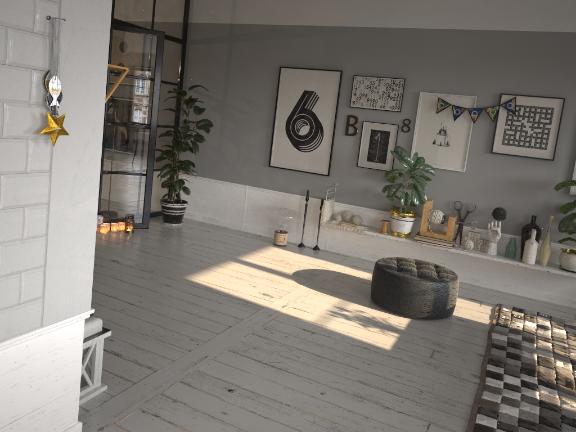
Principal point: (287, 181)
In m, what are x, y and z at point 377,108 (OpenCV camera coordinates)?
(1.00, -0.82, 5.59)

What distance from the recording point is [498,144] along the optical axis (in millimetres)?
5064

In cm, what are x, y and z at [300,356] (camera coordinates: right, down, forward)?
(8, 112, 319)

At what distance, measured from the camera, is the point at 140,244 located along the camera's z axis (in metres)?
5.30

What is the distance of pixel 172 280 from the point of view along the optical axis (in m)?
4.32

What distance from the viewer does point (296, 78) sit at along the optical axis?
600 centimetres

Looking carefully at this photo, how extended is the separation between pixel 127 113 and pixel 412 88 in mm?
3206

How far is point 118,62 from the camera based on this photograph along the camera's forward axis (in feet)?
18.3

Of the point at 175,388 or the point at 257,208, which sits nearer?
the point at 175,388

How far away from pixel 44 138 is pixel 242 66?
476 cm

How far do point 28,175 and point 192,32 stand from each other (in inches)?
209

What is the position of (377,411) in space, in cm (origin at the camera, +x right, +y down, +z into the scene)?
(48, 123, 267)

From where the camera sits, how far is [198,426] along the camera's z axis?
2.36 metres

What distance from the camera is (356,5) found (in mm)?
5643

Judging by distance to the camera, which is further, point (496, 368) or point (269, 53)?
point (269, 53)

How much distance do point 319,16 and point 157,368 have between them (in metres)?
4.40

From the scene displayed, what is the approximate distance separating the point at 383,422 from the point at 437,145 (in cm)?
338

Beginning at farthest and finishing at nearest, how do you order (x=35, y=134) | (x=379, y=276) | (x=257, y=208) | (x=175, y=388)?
1. (x=257, y=208)
2. (x=379, y=276)
3. (x=175, y=388)
4. (x=35, y=134)

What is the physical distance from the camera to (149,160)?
583cm

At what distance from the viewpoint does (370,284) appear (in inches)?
191

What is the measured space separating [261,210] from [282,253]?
916mm

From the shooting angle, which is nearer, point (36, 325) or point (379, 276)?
point (36, 325)

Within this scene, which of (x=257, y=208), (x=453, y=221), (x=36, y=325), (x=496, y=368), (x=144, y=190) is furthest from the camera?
(x=257, y=208)
